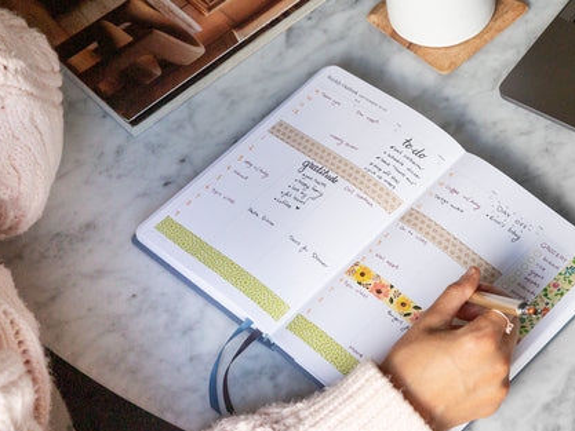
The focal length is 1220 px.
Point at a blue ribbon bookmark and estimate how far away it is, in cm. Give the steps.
Position in the image: (225, 365)
Opposite edges: (214, 409), (246, 320)
Apparent span = √((246 − 214)² + (409 − 320)²) = 95 px
Physical span ≈ 7.3 cm
Depth = focal length × physical span ÷ apparent span = 1220 × 7.3 ÷ 95 = 93.7 cm
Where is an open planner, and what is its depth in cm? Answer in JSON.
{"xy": [363, 232], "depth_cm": 95.3}
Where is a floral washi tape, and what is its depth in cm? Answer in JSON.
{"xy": [553, 292], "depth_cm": 91.4}
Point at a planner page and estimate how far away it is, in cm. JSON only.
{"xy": [441, 259], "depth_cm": 94.0}
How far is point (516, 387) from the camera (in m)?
0.902
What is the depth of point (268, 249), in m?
0.958
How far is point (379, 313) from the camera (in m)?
0.924
